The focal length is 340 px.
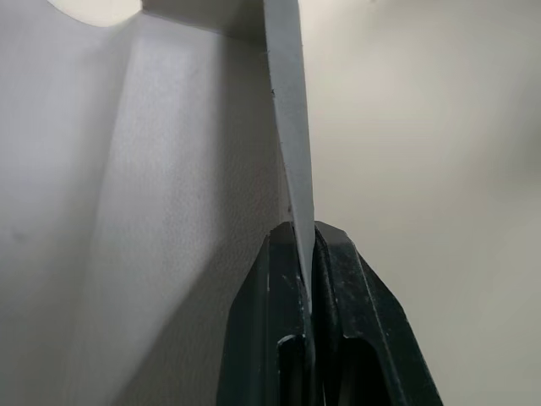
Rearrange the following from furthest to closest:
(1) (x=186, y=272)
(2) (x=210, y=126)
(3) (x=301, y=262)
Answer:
1. (2) (x=210, y=126)
2. (1) (x=186, y=272)
3. (3) (x=301, y=262)

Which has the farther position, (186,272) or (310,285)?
(186,272)

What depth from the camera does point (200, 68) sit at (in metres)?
0.138

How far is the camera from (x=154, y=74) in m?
0.135

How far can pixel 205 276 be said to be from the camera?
94mm

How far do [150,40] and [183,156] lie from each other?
61 mm

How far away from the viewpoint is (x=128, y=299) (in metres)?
0.089

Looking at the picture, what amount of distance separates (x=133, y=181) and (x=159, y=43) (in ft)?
0.224

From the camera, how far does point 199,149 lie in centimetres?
12.0

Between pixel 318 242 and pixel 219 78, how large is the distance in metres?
0.092

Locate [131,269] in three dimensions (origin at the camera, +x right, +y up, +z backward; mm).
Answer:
(-39, -18, -94)

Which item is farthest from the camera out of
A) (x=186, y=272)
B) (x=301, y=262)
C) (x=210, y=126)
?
(x=210, y=126)

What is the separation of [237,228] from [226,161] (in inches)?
1.07

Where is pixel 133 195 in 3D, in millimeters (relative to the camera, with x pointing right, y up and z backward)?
(-44, 3, -107)

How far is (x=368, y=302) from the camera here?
63 millimetres

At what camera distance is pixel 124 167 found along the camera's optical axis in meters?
0.113

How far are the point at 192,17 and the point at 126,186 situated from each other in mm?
86

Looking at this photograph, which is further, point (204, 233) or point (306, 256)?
point (204, 233)

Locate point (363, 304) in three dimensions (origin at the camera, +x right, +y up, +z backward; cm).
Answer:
(1.7, -1.9, -6.2)

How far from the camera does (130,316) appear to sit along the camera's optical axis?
8.7cm

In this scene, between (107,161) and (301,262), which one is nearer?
(301,262)

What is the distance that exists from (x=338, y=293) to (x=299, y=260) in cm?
1.1

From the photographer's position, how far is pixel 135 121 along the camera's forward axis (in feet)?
0.403
